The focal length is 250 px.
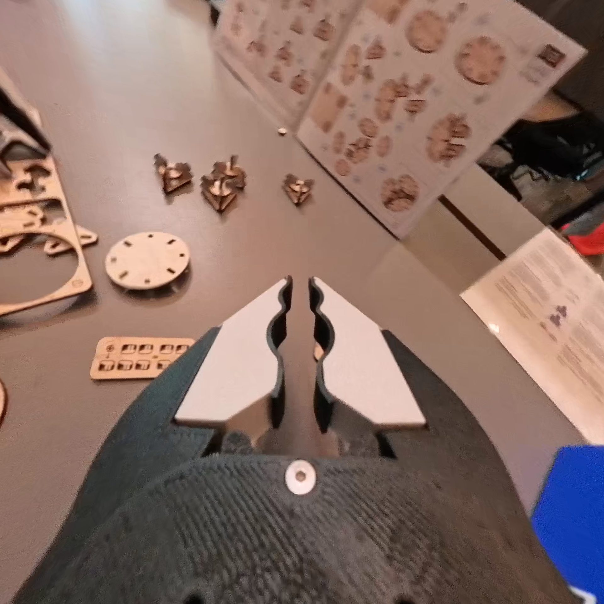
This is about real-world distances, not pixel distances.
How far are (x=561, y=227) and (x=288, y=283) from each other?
2.063 metres

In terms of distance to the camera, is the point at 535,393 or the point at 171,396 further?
the point at 535,393

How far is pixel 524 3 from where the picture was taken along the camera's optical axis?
7.56 inches

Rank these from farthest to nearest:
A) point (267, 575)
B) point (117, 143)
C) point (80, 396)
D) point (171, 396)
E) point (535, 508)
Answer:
point (117, 143), point (535, 508), point (80, 396), point (171, 396), point (267, 575)

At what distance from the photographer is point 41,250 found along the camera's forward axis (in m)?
0.167

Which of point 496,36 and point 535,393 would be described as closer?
point 496,36

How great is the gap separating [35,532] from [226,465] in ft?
0.462

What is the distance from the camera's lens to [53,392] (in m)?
0.138

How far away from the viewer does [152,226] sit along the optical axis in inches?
7.87

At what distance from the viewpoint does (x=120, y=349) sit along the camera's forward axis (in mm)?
154

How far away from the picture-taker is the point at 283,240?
23.4 centimetres

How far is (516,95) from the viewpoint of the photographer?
0.195 m

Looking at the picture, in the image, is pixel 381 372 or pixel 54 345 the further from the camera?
pixel 54 345

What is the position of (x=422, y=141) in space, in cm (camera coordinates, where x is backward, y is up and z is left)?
(-23.7, 15.1, -11.2)

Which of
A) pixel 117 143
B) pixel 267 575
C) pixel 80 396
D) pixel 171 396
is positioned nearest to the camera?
pixel 267 575

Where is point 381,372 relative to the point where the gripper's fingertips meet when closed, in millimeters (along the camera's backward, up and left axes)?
(76, -36, -24)

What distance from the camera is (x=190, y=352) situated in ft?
0.274

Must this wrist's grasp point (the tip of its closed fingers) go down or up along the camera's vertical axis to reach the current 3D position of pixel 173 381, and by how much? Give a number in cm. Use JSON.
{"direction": "down", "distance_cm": 3.8}

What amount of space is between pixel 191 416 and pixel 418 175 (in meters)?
0.279

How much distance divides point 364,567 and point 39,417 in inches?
6.82

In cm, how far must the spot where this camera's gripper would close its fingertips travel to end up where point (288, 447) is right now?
10.7

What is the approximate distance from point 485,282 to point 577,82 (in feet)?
0.580

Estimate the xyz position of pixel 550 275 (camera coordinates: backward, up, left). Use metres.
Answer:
(-0.345, 0.036, -0.338)

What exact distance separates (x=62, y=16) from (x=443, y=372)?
1.771ft

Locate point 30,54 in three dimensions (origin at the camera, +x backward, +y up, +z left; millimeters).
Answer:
(-239, 233, 256)

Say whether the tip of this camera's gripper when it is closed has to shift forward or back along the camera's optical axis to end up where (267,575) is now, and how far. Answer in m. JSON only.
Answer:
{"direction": "back", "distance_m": 0.114}

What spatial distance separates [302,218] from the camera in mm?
254
